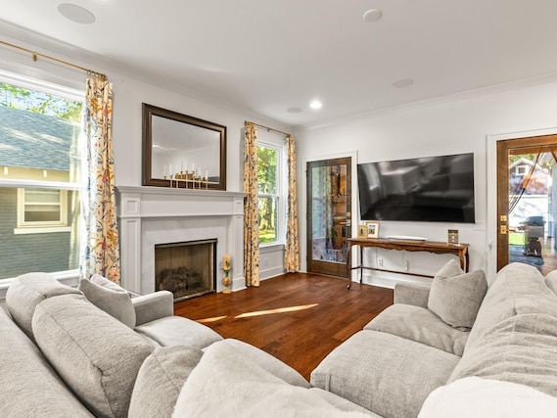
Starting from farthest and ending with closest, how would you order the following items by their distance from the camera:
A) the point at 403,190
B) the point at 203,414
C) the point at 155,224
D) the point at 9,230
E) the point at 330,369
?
the point at 403,190
the point at 155,224
the point at 9,230
the point at 330,369
the point at 203,414

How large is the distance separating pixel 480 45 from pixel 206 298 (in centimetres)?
422

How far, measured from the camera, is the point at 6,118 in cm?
280

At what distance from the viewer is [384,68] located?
3223 millimetres

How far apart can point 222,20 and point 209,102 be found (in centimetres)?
179

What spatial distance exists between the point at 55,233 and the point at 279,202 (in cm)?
341

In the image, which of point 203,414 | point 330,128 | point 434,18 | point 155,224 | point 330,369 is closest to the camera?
point 203,414

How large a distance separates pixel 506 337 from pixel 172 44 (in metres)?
3.27

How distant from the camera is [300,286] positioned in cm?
461

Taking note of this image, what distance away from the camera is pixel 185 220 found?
3.97m

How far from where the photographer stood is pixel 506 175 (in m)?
3.63

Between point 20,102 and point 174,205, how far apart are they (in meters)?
1.73

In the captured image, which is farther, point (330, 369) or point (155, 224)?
point (155, 224)

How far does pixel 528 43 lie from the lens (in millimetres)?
2663

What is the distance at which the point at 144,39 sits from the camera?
9.13 feet

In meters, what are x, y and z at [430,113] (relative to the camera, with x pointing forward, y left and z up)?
(4.18, -2.20, 1.39)

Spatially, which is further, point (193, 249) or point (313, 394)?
point (193, 249)

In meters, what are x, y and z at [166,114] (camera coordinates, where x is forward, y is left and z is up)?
(3.70, 1.37, 1.17)

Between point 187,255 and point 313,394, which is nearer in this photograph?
point 313,394

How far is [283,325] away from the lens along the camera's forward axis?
3076 mm

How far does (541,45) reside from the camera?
2.70 m

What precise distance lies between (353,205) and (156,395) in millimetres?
4630

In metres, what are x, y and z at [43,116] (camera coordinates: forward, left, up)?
(3.01, 2.32, 0.92)
